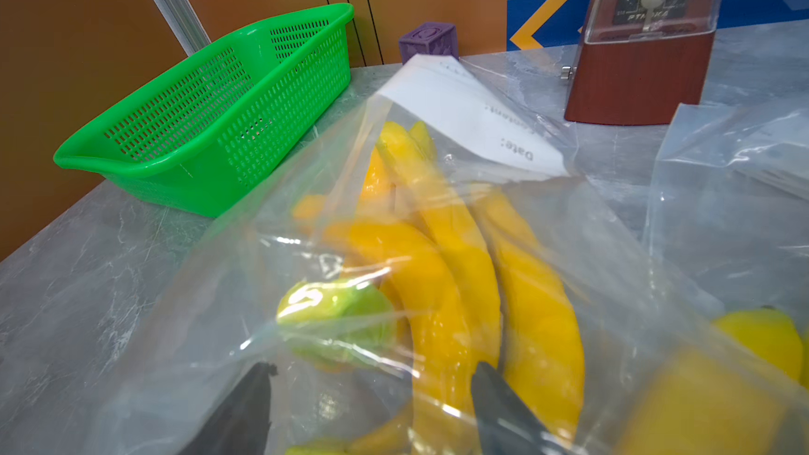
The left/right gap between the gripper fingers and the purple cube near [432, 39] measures 7.5 centimetres to the right.
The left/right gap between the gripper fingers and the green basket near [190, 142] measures 15.9 centimetres to the left.
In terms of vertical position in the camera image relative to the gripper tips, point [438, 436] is further down.
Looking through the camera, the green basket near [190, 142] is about 27.1 centimetres away.
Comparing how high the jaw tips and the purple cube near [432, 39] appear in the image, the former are lower.
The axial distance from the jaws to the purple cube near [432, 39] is 38.7 centimetres.
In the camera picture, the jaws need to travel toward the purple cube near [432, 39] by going up.
